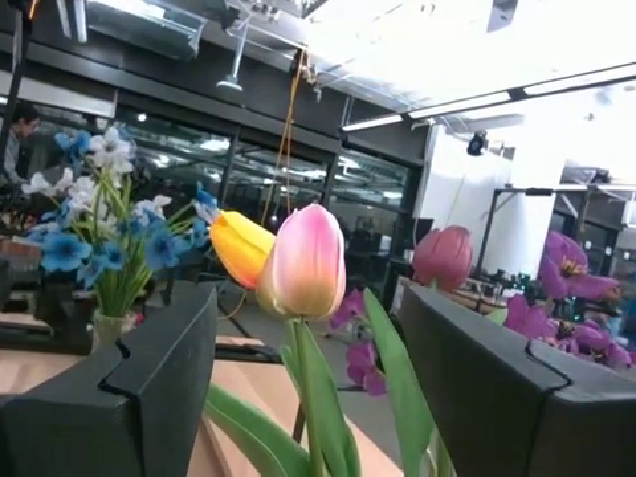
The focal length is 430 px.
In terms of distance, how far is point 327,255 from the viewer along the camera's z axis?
172 millimetres

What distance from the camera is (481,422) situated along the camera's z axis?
0.08 m

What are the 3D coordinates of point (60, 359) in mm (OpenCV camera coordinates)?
(-402, 190, 635)

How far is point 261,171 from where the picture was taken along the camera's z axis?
4.96m

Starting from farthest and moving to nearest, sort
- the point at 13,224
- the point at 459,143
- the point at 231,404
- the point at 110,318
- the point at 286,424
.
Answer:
the point at 459,143 → the point at 13,224 → the point at 286,424 → the point at 110,318 → the point at 231,404

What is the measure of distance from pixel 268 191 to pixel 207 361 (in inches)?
196.54

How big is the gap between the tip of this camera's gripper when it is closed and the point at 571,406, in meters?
0.06

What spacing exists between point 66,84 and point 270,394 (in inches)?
186.82

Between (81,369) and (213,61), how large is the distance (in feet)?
16.18

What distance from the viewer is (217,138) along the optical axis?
477.3 centimetres

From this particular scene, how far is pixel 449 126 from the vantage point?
4.74m

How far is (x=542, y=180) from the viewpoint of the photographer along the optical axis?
13.183 feet

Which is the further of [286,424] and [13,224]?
[13,224]

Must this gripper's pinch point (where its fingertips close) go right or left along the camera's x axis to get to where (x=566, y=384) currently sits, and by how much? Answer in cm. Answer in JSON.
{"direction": "right", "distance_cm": 3.4}

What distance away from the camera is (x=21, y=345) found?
2.081 feet

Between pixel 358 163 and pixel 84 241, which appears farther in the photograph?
pixel 358 163

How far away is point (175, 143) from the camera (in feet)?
15.28

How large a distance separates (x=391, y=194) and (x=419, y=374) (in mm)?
5249

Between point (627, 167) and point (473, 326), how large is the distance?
5055 mm

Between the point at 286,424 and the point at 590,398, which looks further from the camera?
the point at 286,424

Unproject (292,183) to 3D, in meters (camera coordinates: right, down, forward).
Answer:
(-0.315, -0.650, 5.081)

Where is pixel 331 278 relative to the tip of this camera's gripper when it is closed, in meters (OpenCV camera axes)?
(0.004, -0.002, 0.062)

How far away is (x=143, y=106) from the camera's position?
447.9 cm

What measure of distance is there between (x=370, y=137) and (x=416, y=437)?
508.1 cm

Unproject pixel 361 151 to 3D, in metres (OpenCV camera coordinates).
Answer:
(0.496, -1.026, 5.139)

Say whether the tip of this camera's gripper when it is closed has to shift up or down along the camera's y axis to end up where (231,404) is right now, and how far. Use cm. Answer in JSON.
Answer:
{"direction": "down", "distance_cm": 4.1}

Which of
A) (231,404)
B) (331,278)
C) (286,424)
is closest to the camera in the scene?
(231,404)
